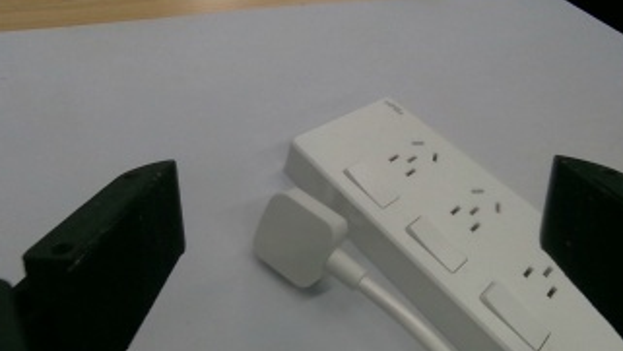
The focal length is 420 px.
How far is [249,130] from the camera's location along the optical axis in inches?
10.48

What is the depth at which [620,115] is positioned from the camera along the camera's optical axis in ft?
1.216

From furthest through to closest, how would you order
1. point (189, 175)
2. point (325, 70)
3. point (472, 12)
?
point (472, 12), point (325, 70), point (189, 175)

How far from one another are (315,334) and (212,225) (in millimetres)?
73

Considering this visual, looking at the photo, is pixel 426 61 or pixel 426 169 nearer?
pixel 426 169

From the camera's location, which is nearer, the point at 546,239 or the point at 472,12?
the point at 546,239

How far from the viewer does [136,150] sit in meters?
0.238

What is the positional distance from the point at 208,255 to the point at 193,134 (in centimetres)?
8.4

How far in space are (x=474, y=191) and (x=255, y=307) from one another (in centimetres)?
13.1

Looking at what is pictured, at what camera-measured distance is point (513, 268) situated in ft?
0.653

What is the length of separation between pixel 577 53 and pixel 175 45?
41.6 cm

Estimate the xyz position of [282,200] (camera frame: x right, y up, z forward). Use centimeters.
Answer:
(-1.3, -1.1, 18.9)

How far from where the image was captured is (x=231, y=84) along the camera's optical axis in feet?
0.966

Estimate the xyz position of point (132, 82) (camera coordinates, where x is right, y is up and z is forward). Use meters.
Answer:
(-0.118, 0.062, 0.277)

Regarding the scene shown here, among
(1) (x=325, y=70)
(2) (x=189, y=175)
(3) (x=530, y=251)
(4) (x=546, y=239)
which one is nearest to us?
(4) (x=546, y=239)

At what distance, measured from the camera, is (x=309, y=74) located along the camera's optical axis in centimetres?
32.1

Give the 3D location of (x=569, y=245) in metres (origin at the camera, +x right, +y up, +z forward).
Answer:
(0.054, -0.015, 0.088)

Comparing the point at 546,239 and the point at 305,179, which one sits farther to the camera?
the point at 305,179

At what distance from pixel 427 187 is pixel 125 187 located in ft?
0.568

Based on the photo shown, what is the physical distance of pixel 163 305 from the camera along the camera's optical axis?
7.18 inches

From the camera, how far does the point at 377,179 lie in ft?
0.728

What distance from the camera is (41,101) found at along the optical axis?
25.0 cm

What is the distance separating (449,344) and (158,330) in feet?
0.412
